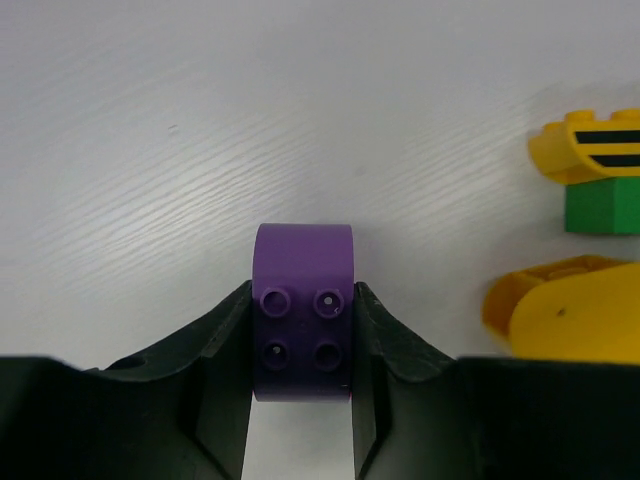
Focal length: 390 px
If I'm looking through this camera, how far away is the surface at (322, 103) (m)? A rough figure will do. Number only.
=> 0.16
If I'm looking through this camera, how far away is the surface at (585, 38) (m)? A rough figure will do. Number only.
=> 0.15
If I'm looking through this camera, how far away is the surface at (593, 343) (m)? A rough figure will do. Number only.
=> 0.13
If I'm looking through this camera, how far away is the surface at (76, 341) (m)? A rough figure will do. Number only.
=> 0.18
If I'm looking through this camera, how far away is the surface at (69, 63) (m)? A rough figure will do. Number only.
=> 0.17
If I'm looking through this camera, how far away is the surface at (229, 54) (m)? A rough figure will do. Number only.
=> 0.16
